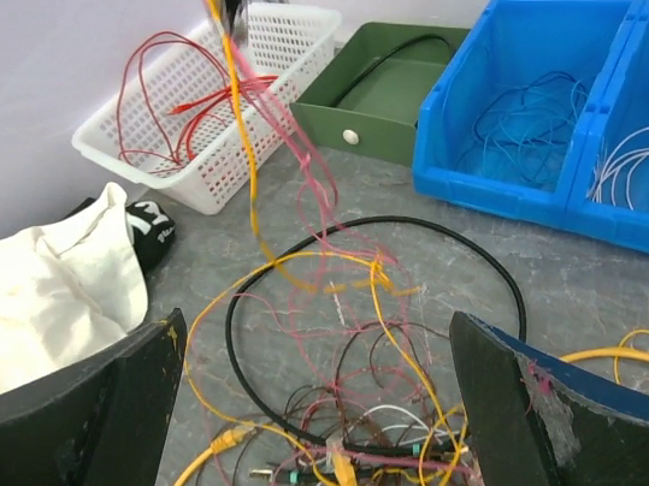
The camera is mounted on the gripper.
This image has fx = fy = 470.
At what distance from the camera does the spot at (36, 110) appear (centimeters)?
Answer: It's about 62.0 centimeters away.
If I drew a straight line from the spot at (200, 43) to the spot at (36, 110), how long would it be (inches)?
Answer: About 10.3 inches.
